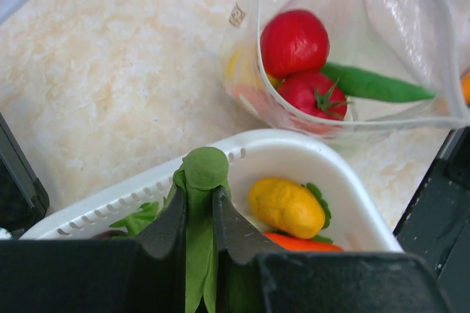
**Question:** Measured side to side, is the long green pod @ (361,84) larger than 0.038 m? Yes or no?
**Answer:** no

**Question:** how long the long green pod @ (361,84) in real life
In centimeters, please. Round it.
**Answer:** 10 cm

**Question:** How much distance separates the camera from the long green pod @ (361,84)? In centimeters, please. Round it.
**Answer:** 28 cm

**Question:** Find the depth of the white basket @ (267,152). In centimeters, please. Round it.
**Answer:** 27 cm

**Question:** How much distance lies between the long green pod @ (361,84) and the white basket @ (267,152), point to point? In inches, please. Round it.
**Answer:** 5 in

